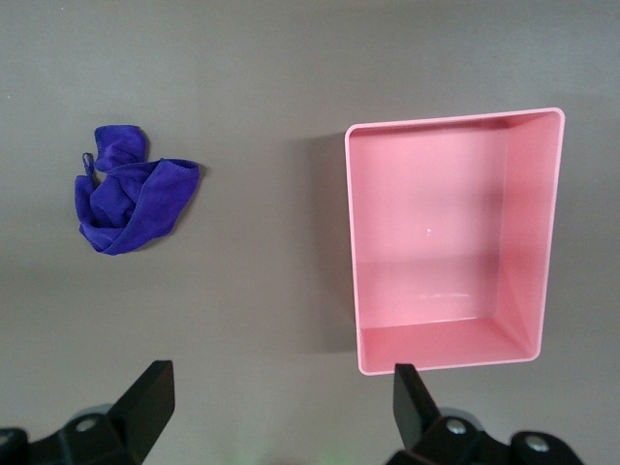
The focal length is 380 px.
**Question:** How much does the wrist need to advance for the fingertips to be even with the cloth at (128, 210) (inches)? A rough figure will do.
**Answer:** 14 in

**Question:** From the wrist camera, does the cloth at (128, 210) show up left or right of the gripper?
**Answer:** Left

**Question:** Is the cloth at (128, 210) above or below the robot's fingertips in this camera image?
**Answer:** Above

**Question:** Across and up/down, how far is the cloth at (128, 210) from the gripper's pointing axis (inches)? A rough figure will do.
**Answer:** Left by 9 in, up by 2 in

